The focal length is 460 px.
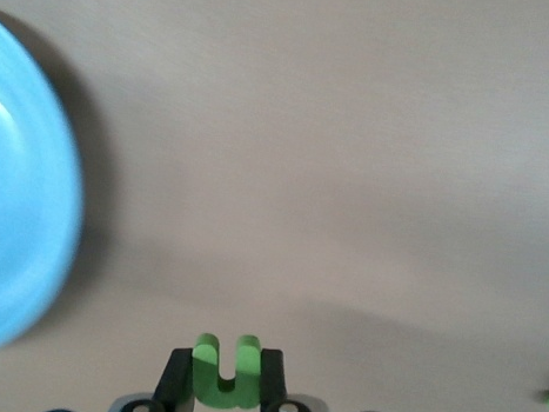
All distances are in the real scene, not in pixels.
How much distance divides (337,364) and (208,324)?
0.076 metres

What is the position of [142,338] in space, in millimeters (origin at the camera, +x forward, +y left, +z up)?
(256, 76, -76)

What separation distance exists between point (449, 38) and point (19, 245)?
0.812ft

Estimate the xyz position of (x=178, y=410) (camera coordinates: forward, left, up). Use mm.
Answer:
(127, 28, -58)

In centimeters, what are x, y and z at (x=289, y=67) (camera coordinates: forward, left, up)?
(22.8, -0.7, 6.8)

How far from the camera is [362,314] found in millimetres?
247

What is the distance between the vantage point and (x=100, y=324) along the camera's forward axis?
10.08 inches

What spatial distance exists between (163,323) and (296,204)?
0.101 meters

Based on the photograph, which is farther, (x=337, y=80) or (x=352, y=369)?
(x=352, y=369)

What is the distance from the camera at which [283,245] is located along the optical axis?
24.3 cm

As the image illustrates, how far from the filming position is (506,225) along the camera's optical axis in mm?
235

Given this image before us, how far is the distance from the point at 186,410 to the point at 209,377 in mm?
12

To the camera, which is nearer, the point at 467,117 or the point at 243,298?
the point at 467,117

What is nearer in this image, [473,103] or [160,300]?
[473,103]

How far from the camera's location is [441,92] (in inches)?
8.91

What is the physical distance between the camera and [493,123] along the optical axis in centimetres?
22.7

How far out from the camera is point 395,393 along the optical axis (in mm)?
254

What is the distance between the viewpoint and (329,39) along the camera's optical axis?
0.225 metres

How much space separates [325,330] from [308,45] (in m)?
0.149

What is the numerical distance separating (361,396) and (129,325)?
0.137 m

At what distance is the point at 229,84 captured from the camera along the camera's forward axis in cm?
23.1
